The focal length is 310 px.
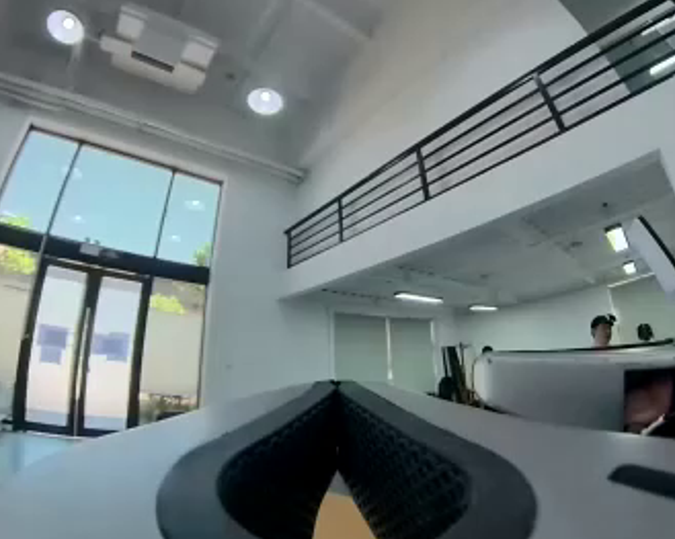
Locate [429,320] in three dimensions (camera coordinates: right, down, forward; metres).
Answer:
(2.272, 1.289, 7.528)

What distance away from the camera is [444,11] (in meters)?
3.012

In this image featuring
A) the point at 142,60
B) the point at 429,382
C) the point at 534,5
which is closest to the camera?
the point at 534,5

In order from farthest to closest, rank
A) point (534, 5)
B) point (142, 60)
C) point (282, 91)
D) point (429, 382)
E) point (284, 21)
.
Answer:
1. point (429, 382)
2. point (282, 91)
3. point (284, 21)
4. point (142, 60)
5. point (534, 5)

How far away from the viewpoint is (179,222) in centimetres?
461.6

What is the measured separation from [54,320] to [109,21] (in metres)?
4.219

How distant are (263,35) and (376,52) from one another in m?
1.720

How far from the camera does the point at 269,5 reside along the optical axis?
333.5cm

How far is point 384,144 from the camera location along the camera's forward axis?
3.820 m

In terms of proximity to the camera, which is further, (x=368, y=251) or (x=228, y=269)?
(x=228, y=269)

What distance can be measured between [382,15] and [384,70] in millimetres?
1036

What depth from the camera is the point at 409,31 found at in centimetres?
345.5

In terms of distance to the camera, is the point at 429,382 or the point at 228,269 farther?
the point at 429,382

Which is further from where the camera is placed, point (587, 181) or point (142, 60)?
point (142, 60)

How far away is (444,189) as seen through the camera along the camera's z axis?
9.575ft

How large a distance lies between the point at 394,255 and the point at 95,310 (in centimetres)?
398.8

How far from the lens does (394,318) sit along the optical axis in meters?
6.864

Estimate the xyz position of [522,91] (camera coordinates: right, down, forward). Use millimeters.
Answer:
(1710, -1599, 2329)

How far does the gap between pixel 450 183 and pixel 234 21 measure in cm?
380.2

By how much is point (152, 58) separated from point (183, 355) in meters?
4.004

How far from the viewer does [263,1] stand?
10.812ft

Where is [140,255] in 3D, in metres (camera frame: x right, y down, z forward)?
(-2.904, -0.167, 4.128)

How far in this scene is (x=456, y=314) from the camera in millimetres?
7491
